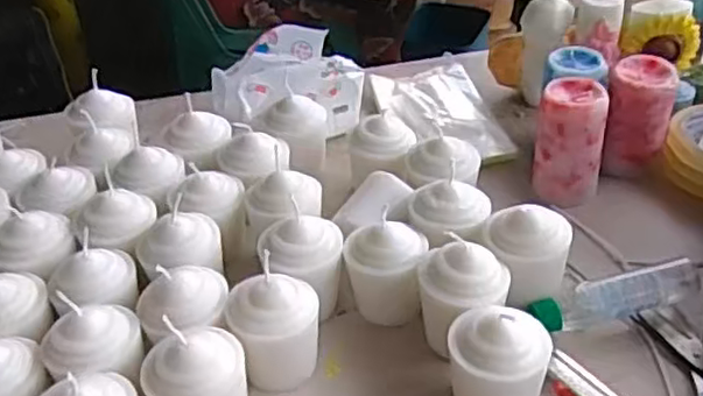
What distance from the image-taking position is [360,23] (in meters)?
1.551

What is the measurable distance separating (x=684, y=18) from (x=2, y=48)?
1.676m

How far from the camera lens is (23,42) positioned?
184.4 cm

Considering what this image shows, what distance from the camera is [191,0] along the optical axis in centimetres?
149.4

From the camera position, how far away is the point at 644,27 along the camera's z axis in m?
0.663

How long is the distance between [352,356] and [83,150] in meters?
0.285

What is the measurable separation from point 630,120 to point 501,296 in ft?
0.752

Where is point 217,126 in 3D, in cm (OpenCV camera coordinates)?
(-11.2, -6.0, 61.2)

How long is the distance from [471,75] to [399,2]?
0.840 metres

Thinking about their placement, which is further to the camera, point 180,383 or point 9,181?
point 9,181

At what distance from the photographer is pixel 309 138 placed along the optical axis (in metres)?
0.626

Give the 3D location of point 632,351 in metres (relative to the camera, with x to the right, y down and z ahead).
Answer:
(0.184, 0.100, 0.480)

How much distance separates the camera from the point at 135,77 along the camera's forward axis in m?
2.212

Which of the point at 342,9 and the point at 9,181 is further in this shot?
the point at 342,9

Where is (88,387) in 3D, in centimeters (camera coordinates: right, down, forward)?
(-14.0, 10.1, 39.0)

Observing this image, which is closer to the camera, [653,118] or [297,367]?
[297,367]

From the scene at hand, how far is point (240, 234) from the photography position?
57.4cm

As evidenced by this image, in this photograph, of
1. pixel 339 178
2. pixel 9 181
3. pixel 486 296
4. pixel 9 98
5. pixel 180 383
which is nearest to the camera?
pixel 180 383

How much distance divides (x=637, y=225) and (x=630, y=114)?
90 millimetres

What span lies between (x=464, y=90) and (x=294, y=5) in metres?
0.854

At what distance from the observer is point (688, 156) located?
614 millimetres

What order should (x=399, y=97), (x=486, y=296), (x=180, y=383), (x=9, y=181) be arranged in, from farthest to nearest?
(x=399, y=97), (x=9, y=181), (x=486, y=296), (x=180, y=383)

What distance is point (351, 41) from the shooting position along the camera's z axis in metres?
1.561
